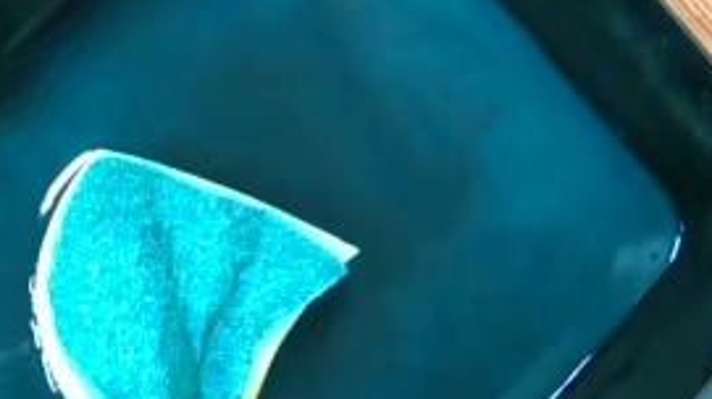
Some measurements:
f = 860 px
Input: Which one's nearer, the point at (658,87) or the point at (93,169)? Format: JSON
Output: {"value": "point at (93,169)"}
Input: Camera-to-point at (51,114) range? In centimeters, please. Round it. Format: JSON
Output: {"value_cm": 21}
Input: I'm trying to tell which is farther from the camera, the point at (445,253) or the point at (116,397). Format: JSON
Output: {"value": "point at (445,253)"}
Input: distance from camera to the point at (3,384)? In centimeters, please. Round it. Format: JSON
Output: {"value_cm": 20}
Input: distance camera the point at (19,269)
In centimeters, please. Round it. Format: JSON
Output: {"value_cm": 21}
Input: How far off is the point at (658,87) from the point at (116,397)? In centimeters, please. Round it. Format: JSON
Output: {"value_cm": 16}
